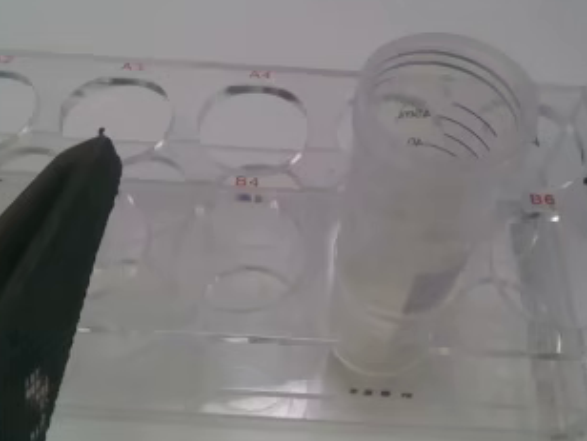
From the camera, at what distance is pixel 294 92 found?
237 mm

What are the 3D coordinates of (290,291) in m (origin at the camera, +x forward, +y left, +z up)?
(0.203, 0.001, -0.023)

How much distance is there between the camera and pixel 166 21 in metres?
0.274

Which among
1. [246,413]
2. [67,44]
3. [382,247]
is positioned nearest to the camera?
[382,247]

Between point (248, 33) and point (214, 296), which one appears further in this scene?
point (248, 33)

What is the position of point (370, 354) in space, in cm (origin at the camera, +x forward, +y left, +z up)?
(16.7, -2.1, -3.6)

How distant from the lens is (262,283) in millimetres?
203

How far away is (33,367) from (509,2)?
27.9cm

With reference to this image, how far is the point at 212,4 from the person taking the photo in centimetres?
28.1

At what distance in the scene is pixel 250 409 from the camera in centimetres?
19.0

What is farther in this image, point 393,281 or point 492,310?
point 492,310

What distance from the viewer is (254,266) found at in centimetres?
20.5

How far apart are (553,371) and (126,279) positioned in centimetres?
14.1

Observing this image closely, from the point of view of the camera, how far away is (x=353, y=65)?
267mm

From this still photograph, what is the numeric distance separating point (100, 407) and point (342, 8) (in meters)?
0.199

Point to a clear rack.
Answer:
(174, 224)

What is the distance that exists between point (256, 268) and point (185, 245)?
0.082 ft

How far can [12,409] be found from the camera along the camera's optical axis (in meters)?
0.079
